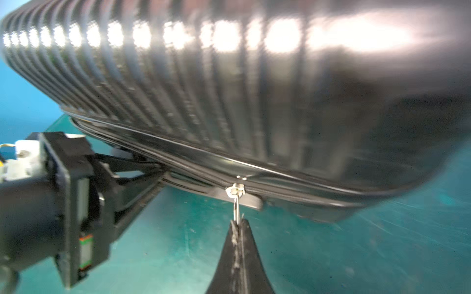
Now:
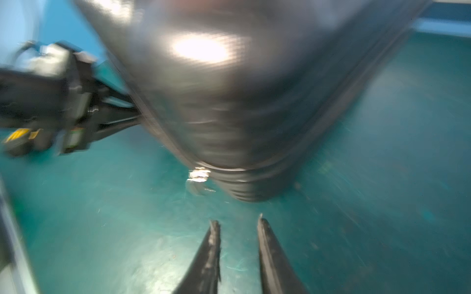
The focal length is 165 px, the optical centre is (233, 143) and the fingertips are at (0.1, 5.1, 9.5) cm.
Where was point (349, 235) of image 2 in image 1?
[381, 245]
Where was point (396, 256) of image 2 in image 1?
[436, 256]
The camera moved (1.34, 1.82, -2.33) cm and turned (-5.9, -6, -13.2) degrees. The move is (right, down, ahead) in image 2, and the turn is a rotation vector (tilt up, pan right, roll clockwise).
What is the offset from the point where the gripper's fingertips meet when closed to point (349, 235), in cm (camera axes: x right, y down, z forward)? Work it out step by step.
Same point in image 1: (381, 245)
Lens distortion: small
Without the rotation = (381, 245) rotated by (5.9, 6, 13.2) degrees = (376, 264)
Shift in y = 264 − 235 = 29 px
Pixels from centre = 264 − 143 = 121 px
Depth = (focal length × move down − pixels from centre × move ahead) ÷ shift = (165 × 1.82 − 121 × (-2.33)) ÷ 29 = (300.3 − (-281.93)) ÷ 29 = 582.23 ÷ 29 = 20.1 cm
Right of the camera ≈ 14.2 cm
Down from the camera ≈ 10.4 cm
Offset = (right, down, depth) − fingertips = (14.2, 10.4, 20.1) − (0.1, 5.1, 9.5) = (14.1, 5.3, 10.6) cm
Between the fingers? no
